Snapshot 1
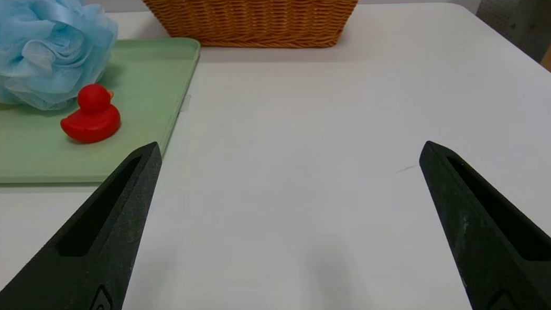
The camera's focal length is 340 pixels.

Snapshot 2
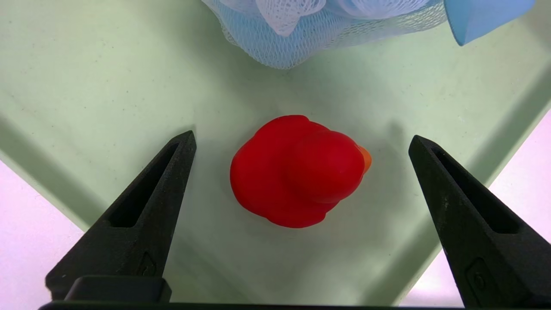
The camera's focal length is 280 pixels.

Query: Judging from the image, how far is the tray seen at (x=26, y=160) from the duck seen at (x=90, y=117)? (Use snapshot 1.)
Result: 6.5 cm
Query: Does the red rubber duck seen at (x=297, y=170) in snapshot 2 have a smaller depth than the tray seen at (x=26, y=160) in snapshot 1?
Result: yes
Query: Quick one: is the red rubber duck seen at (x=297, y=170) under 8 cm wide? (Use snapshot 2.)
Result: yes
